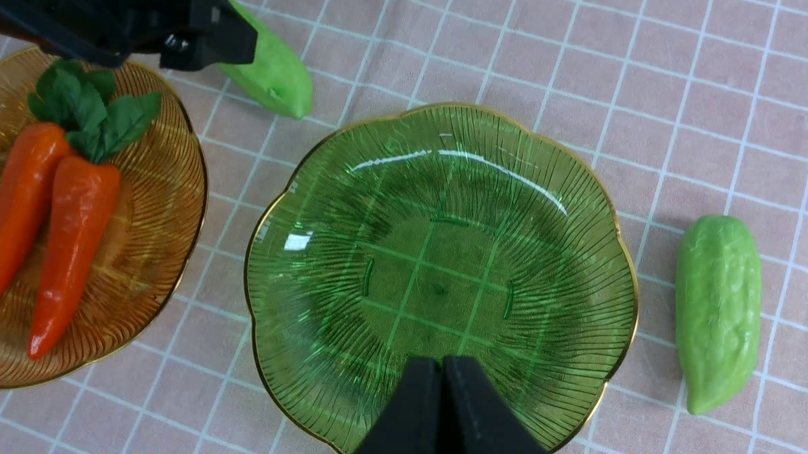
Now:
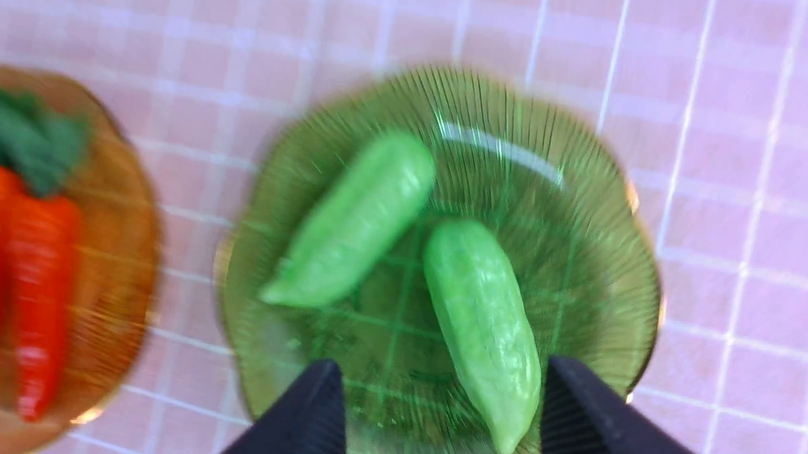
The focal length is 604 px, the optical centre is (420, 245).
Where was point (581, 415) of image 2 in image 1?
on the gripper
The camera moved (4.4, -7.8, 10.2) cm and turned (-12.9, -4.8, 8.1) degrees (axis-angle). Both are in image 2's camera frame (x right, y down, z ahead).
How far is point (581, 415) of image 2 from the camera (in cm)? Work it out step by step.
Same point in image 1: it moves with the camera, so can't triangulate
Depth ~ 9.3 cm
